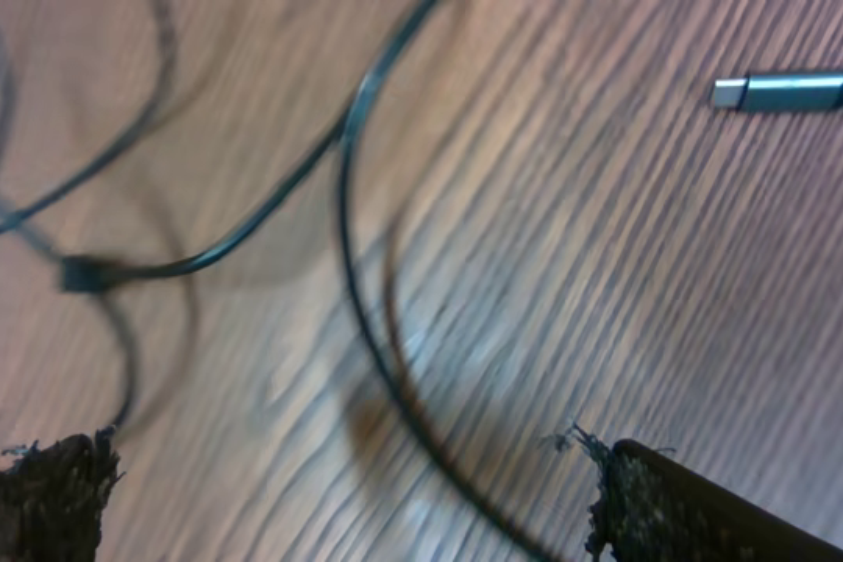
**Question:** How far is the fingertip position from the silver-tipped plug seen at (787, 91)?
**Answer:** That's about 6.0 in.

